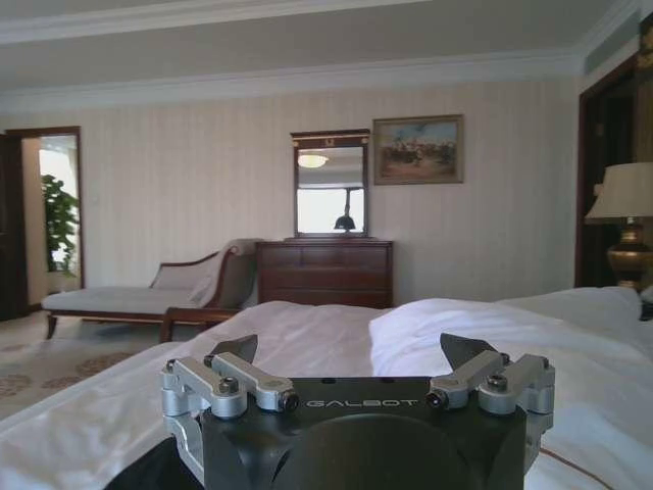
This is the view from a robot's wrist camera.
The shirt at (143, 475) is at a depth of 0.51 m.
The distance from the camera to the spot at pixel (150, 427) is 0.71 m.
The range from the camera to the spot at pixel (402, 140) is 3.50 m.
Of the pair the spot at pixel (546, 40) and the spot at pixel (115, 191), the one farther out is the spot at pixel (115, 191).
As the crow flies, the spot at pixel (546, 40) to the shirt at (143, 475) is 3.72 m.
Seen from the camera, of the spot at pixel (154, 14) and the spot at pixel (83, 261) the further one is the spot at pixel (83, 261).
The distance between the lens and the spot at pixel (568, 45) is 3.16 m.
